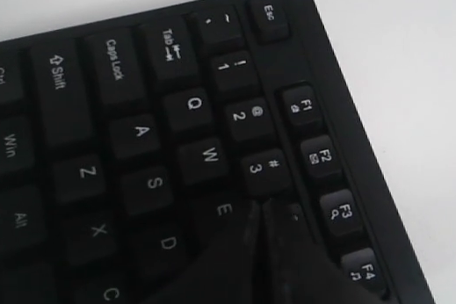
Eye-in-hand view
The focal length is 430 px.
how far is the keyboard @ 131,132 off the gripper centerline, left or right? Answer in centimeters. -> 4.2cm to the left
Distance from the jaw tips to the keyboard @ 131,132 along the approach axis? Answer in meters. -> approximately 0.033m
